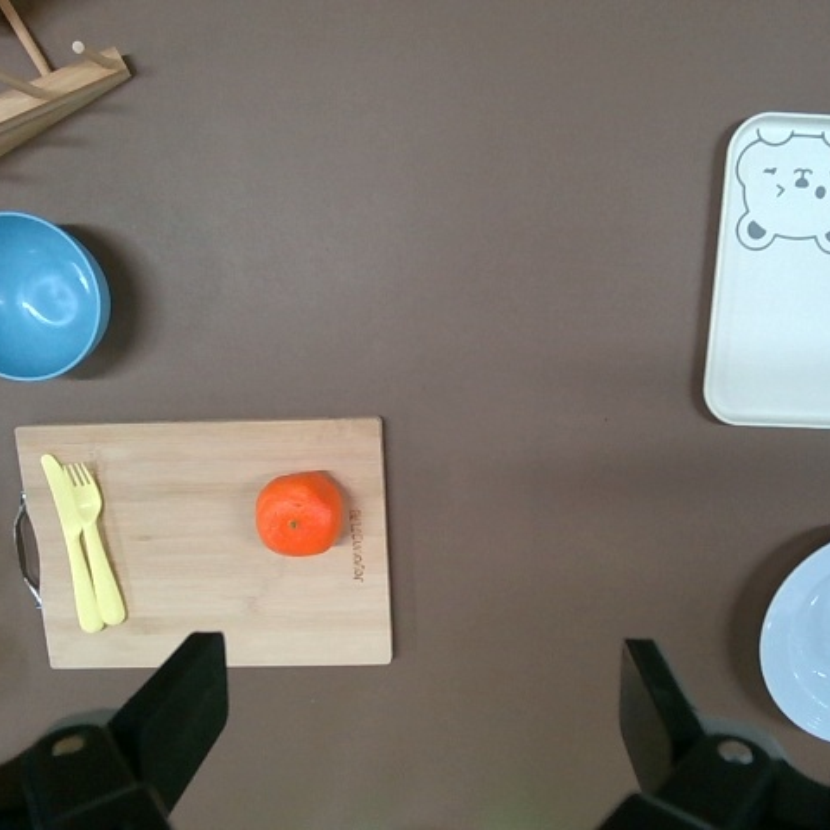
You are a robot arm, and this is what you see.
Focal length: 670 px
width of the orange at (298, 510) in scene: 7 centimeters
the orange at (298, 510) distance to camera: 55 centimeters
